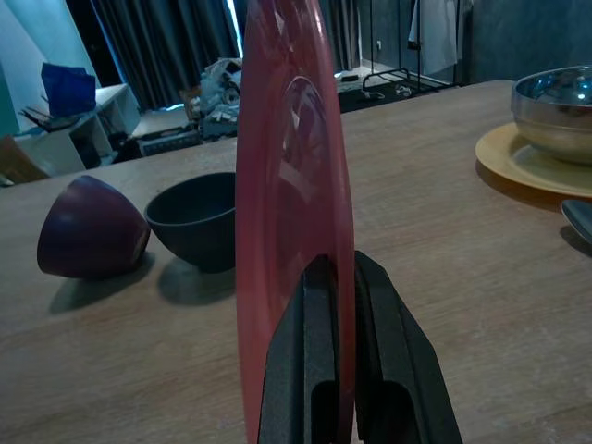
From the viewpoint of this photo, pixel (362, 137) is 53 centimetres away.
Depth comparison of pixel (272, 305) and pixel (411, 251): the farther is pixel (411, 251).
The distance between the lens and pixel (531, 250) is 26 centimetres.
